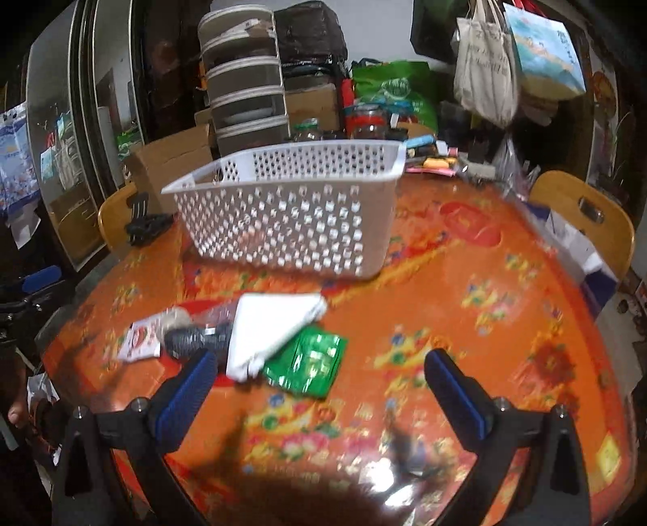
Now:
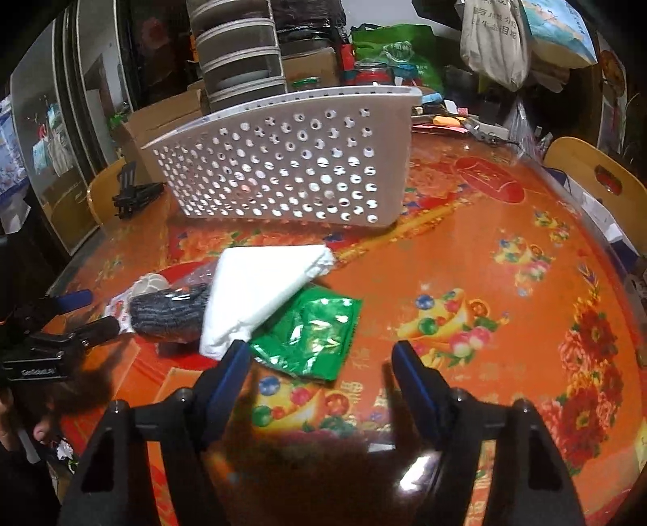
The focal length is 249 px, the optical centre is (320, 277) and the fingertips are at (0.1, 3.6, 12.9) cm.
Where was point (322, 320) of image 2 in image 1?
[317, 352]
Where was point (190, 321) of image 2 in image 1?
[218, 351]
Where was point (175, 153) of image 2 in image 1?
[194, 202]
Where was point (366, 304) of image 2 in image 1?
[351, 340]
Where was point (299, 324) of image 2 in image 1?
[300, 355]
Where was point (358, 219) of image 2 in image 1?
[348, 272]
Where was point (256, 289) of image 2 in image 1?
[268, 329]
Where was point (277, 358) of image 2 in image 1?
[283, 380]
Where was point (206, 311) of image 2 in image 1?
[230, 344]
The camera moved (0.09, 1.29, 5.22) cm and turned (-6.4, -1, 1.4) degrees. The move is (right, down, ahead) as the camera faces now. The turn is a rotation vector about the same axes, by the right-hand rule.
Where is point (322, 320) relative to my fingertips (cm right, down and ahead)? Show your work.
Same point in image 1: (317, 352)
Lens distortion: small
Corrected for the turn = (317, 352) rotated by (6.4, 1, -1.4) degrees = (323, 323)
Parallax in y = 323 − 320 = 3 px, too small to triangulate
Depth by eye ≈ 15.0 cm
Right of the camera = (x − centre x) × depth / focal length = (322 − 320) × 15.0 / 249 = 0.1 cm
Down from the camera = (y − centre y) × depth / focal length = (320 − 277) × 15.0 / 249 = 2.6 cm
Offset = (right, down, depth) − fingertips = (0.1, 2.6, 15.0) − (0.1, 3.6, 12.9) = (0.0, -1.0, 2.1) cm
Would closing now pinch that exact spot? no
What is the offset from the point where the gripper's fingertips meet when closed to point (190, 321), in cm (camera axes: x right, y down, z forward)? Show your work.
Same point in image 1: (218, 351)
Lens distortion: too large to triangulate
Depth by eye ≈ 13.6 cm
Right of the camera ≈ -7.9 cm
Down from the camera ≈ 2.7 cm
Offset = (right, down, depth) − fingertips = (-7.9, 2.7, 13.6) − (0.1, 3.6, 12.9) = (-8.0, -0.9, 0.7) cm
Would closing now pinch that exact spot? no
